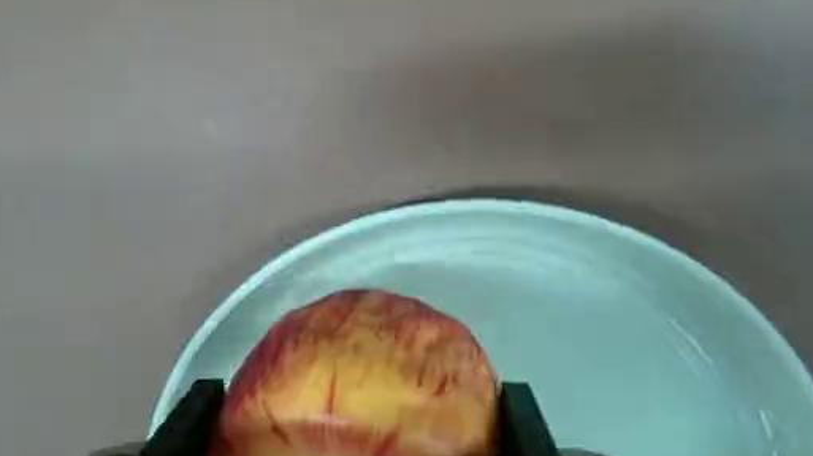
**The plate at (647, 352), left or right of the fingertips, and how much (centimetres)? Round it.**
Right: 8 cm.

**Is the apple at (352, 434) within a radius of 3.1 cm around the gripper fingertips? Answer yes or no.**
No.

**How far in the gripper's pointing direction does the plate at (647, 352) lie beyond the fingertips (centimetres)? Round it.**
Around 2 cm.

